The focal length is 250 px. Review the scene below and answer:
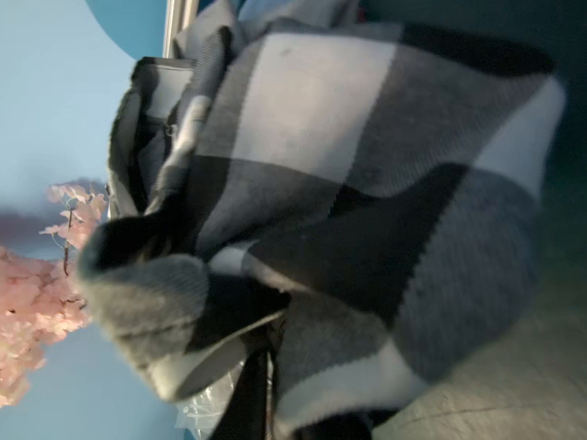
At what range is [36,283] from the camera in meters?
0.527

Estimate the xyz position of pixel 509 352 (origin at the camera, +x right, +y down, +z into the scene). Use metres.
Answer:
(0.113, 0.065, 0.142)

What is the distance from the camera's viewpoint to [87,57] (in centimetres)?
33.9

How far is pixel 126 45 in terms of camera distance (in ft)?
1.138

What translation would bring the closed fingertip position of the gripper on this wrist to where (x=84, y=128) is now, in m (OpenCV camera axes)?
(-0.394, -0.210, 0.339)

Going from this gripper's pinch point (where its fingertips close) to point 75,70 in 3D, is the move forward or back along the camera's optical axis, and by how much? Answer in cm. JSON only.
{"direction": "forward", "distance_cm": 25.1}

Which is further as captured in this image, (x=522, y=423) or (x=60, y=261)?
(x=60, y=261)

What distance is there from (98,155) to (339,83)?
618 millimetres

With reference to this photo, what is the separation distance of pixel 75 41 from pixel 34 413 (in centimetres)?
98.6

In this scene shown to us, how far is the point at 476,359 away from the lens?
155 mm

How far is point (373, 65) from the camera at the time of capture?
7.2 cm

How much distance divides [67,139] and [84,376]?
76.7cm

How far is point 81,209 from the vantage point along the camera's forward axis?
0.551 meters

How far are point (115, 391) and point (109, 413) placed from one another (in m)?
0.057

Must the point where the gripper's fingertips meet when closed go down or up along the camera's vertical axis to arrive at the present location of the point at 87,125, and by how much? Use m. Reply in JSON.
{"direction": "up", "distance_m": 0.215}

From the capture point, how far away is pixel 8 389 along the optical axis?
47.4 centimetres

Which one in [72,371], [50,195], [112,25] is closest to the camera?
[112,25]

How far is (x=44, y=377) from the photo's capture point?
2.410ft

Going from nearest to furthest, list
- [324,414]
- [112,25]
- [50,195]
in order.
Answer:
[324,414]
[112,25]
[50,195]

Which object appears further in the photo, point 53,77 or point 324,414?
point 53,77

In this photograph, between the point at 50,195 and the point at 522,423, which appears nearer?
the point at 522,423

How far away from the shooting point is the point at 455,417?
0.167 meters

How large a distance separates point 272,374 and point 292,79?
8.2cm

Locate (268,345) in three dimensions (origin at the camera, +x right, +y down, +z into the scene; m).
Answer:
(-0.009, 0.039, 0.082)

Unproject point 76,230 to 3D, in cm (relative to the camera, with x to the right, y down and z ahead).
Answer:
(-51.1, 2.4, 53.9)

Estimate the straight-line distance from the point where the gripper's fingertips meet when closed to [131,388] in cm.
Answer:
105.4

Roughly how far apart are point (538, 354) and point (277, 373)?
0.143 meters
